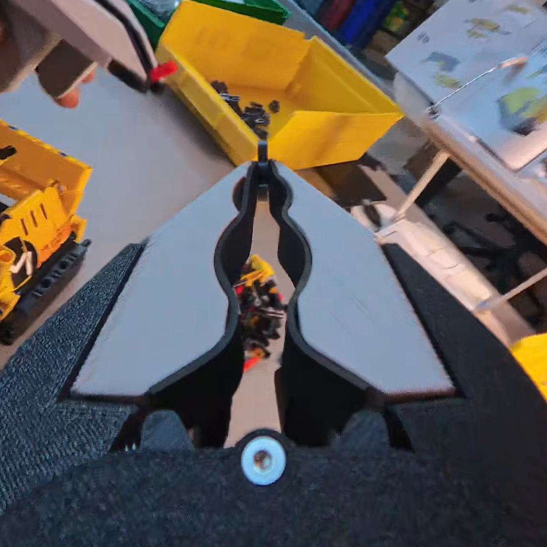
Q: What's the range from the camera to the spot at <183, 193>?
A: 0.367 m.
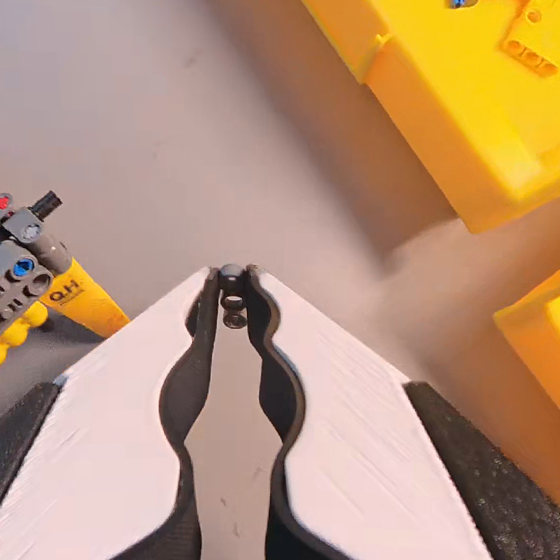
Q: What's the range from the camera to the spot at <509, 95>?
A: 0.224 m.
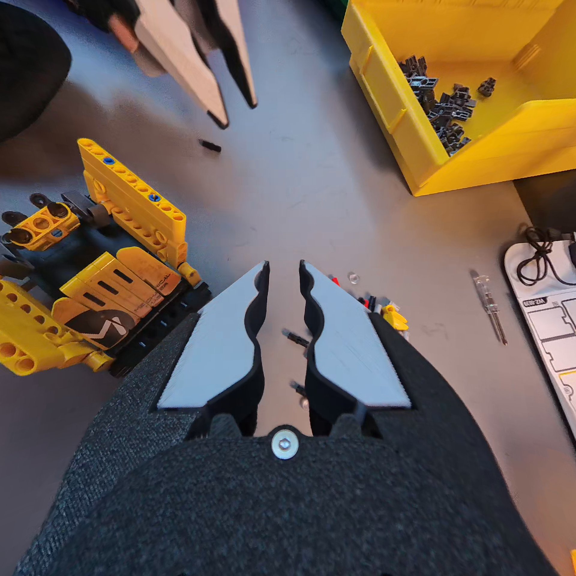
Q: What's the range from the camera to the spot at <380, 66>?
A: 0.217 m.
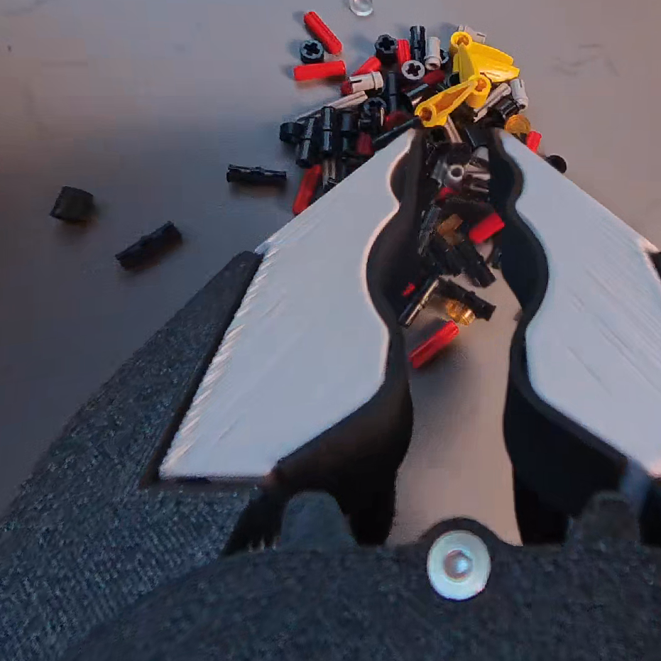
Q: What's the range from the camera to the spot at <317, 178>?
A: 0.167 m.
